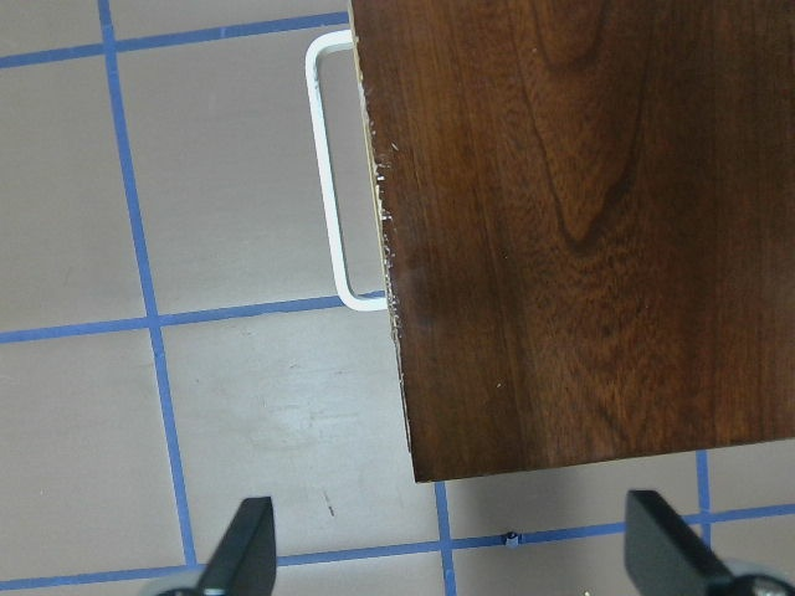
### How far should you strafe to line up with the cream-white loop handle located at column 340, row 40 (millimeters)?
49 to the left

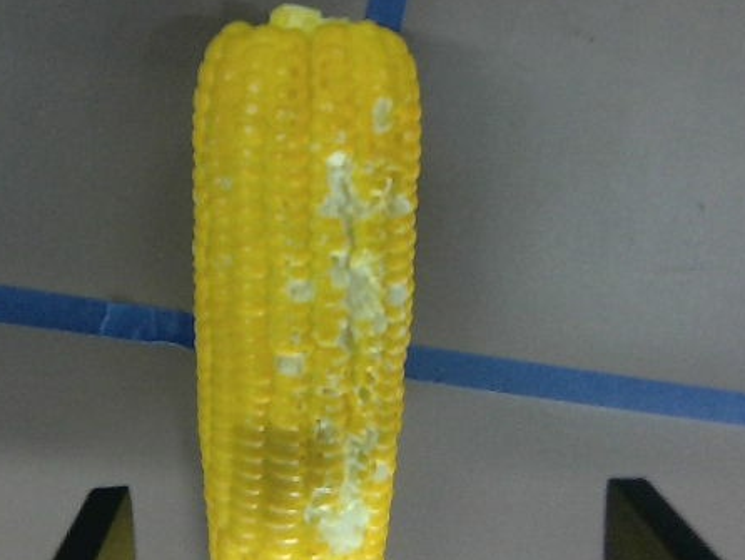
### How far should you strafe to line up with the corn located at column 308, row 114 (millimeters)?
12 to the left

